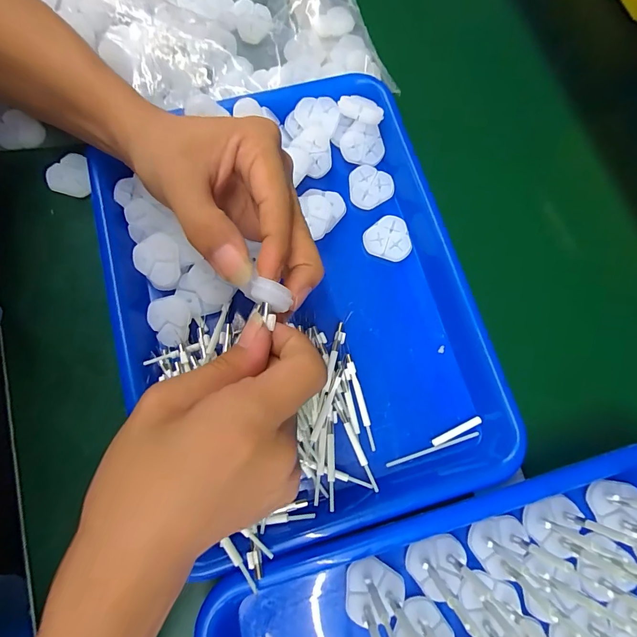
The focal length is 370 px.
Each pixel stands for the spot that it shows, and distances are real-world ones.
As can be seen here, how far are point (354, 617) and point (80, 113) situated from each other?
0.360 metres

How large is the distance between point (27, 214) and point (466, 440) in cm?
38.5

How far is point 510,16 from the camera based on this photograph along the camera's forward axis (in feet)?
1.791

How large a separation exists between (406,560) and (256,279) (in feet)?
0.674

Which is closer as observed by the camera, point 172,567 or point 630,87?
point 172,567

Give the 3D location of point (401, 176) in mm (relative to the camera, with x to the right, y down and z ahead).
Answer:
(72, -122, 319)

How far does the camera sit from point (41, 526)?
0.235 m

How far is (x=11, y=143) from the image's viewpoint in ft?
1.018

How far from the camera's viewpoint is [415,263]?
0.296 m

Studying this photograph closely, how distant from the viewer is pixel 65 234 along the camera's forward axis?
299 millimetres

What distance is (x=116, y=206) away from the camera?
0.281 m

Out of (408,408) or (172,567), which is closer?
(172,567)

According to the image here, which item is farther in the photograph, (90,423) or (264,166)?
(90,423)

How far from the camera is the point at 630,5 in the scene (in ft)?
1.252

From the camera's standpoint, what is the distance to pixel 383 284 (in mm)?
293

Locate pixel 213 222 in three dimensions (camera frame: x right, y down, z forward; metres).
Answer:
(-0.049, -0.045, 0.174)

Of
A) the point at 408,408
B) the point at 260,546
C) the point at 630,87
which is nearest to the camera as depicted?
the point at 260,546

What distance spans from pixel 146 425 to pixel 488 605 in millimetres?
224

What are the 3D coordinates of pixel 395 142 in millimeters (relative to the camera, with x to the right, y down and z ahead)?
(65, -149, 314)

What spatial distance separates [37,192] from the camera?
0.307m

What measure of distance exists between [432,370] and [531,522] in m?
0.115

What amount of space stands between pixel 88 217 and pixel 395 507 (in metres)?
0.320

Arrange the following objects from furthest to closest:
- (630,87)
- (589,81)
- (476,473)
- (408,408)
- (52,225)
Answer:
(589,81) → (630,87) → (52,225) → (408,408) → (476,473)
